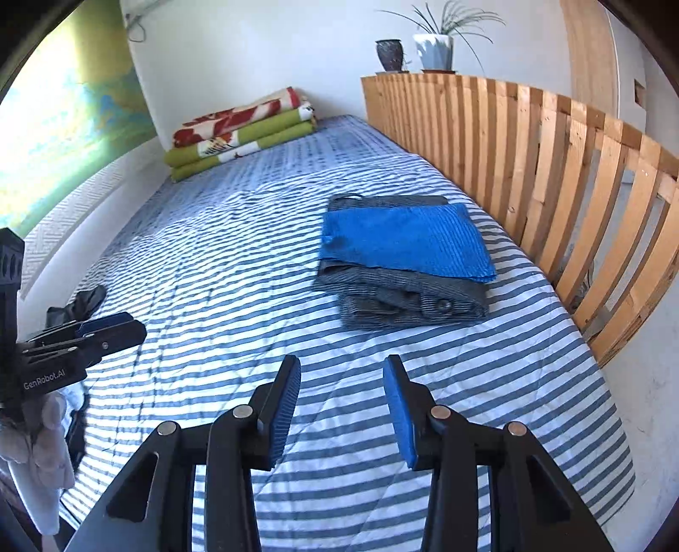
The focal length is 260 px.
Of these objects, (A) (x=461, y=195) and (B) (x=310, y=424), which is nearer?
(B) (x=310, y=424)

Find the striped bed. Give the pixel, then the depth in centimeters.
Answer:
(212,263), 49.1 centimeters

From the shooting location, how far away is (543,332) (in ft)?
0.836

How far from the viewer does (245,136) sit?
3.657ft

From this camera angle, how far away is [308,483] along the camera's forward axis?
20.8 centimetres

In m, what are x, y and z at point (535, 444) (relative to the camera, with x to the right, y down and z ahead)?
(0.062, 0.048, 0.056)

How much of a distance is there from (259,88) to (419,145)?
1.309m

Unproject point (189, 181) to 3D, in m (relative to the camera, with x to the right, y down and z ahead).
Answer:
(-0.824, -0.611, 1.154)

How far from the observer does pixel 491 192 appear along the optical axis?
1.436 feet

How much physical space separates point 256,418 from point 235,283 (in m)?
0.393

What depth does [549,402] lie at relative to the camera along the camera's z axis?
0.200 m

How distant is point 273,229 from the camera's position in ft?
1.718

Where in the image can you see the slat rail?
[552, 161]

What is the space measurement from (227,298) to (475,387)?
387 mm

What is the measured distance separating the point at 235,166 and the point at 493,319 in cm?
122.4

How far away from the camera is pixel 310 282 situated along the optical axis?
39.6 centimetres

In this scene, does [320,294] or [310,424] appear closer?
[310,424]

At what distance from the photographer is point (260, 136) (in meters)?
1.131

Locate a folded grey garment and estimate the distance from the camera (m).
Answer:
(408, 302), 0.300 m

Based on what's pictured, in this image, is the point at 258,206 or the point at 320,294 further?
the point at 258,206
